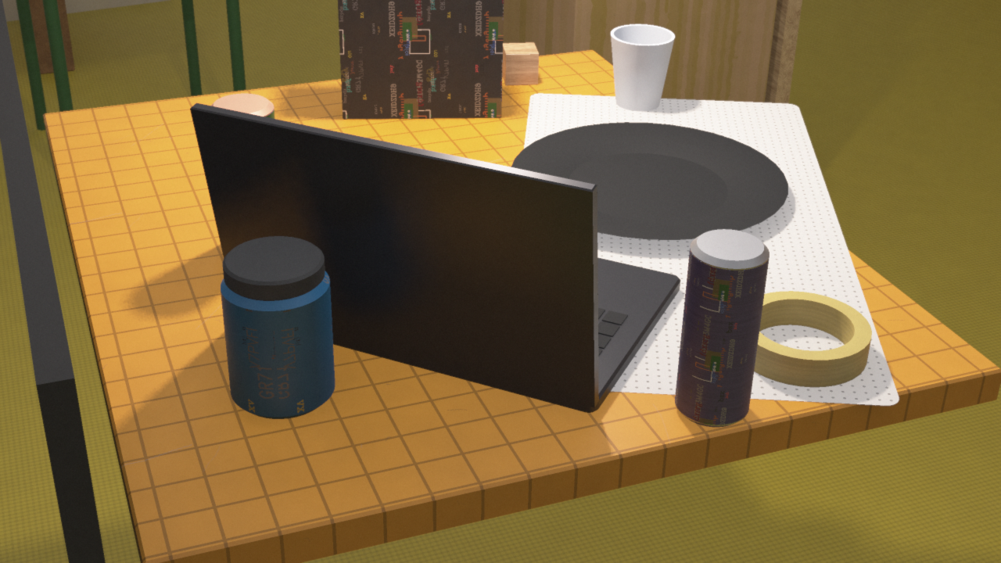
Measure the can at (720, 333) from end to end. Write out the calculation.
True span ≈ 14.0 cm
Endpoints: (710, 426), (732, 230)
Span in the image = √((732 − 710)² + (426 − 230)²) = 197 px
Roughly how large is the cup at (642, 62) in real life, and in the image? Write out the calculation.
True span ≈ 9.8 cm
Endpoints: (642, 24), (642, 110)
Span in the image = 110 − 24 = 86 px
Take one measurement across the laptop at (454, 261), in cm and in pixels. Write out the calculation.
True span ≈ 35.9 cm
Endpoints: (209, 196), (660, 317)
Span in the image = √((660 − 209)² + (317 − 196)²) = 467 px
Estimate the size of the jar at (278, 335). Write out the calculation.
True span ≈ 12.8 cm
Endpoints: (271, 236), (284, 419)
Span in the image = √((284 − 271)² + (419 − 236)²) = 183 px
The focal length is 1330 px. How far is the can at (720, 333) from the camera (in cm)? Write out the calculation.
Depth = focal length × true span ÷ span in the image = 1330 × 14.0 ÷ 197 = 94.5 cm
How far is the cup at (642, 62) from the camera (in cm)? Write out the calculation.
Depth = focal length × true span ÷ span in the image = 1330 × 9.8 ÷ 86 = 151.6 cm
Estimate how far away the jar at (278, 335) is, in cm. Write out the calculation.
Depth = focal length × true span ÷ span in the image = 1330 × 12.8 ÷ 183 = 93.0 cm
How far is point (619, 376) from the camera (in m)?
0.99
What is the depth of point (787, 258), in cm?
116.1
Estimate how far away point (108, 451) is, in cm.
210.0
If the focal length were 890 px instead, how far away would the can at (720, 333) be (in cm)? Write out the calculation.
Depth = focal length × true span ÷ span in the image = 890 × 14.0 ÷ 197 = 63.2 cm
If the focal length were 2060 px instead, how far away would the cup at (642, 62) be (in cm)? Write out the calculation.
Depth = focal length × true span ÷ span in the image = 2060 × 9.8 ÷ 86 = 234.7 cm
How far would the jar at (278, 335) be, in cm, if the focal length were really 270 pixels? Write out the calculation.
Depth = focal length × true span ÷ span in the image = 270 × 12.8 ÷ 183 = 18.9 cm
